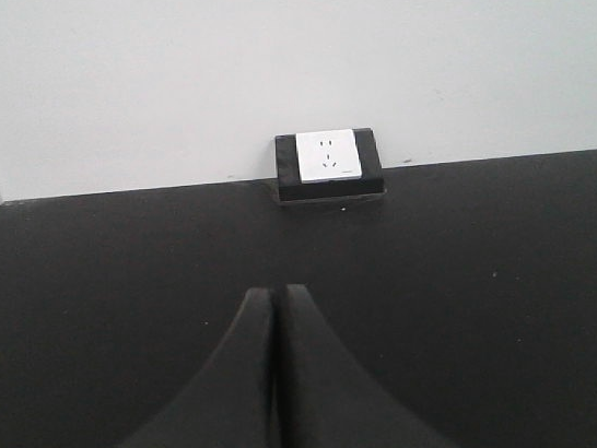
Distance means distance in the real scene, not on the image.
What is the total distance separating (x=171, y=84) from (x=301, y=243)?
0.310m

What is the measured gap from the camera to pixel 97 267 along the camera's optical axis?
62.7 centimetres

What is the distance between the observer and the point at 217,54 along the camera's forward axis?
739 millimetres

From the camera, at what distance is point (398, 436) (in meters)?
0.066

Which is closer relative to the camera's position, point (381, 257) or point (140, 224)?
point (381, 257)

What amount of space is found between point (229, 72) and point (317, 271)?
33.7 cm

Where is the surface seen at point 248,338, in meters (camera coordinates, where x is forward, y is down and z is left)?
(0.092, 0.019, 0.008)

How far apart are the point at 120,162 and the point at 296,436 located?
784 millimetres

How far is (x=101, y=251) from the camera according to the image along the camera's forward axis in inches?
25.83

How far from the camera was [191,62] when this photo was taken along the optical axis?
74.3cm

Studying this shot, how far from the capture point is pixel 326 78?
0.769 m

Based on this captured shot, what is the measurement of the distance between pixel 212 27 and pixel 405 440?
2.403 ft

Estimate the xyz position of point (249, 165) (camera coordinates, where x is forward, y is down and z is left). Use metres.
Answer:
(0.825, -0.091, 0.076)

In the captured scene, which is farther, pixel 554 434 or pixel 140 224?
pixel 140 224

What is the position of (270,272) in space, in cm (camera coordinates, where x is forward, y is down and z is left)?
(59.5, 5.3, 3.1)

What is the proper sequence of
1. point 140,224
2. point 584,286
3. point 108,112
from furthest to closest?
point 108,112 > point 140,224 > point 584,286

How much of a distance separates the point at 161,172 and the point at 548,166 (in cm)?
57.7

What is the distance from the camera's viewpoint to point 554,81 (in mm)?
796

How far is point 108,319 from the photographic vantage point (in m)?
0.534

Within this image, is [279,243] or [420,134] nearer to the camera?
[279,243]

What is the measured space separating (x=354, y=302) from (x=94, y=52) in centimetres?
49.9

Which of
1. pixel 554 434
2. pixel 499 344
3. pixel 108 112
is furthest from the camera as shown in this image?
pixel 108 112

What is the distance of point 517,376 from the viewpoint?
1.441 ft
